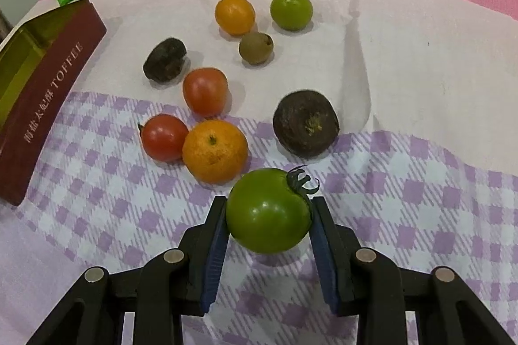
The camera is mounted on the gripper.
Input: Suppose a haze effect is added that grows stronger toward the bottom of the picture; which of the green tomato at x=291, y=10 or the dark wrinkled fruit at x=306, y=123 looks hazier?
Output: the dark wrinkled fruit
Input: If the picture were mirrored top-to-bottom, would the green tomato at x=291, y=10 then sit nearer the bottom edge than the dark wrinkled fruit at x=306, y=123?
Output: yes
